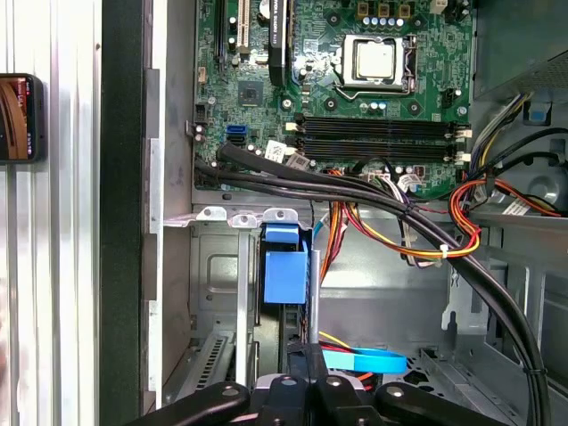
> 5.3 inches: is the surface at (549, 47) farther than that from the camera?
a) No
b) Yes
b
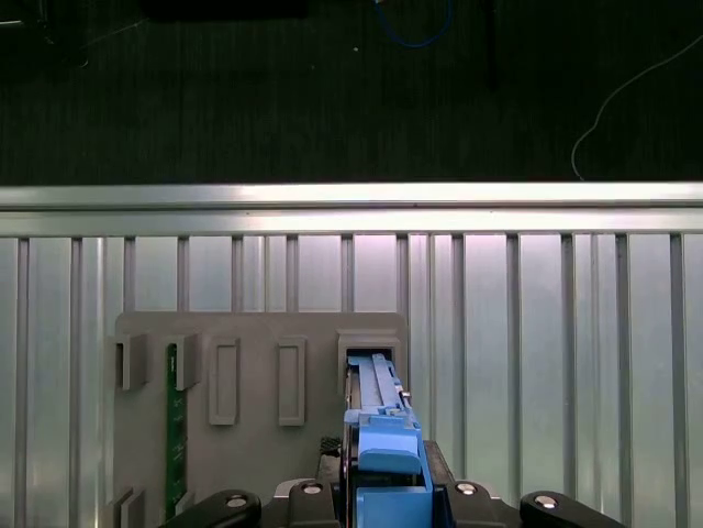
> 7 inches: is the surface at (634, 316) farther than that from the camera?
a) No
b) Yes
b
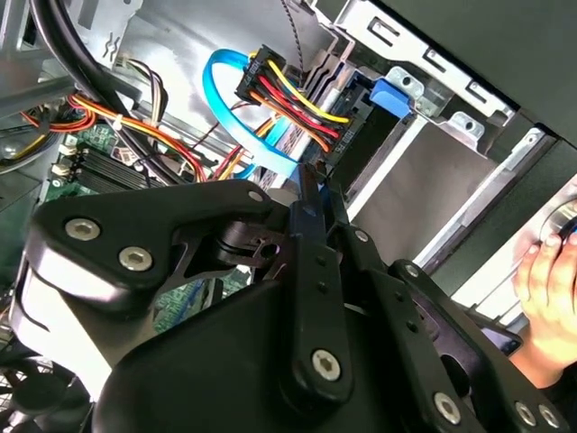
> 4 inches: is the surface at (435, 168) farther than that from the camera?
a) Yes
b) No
a
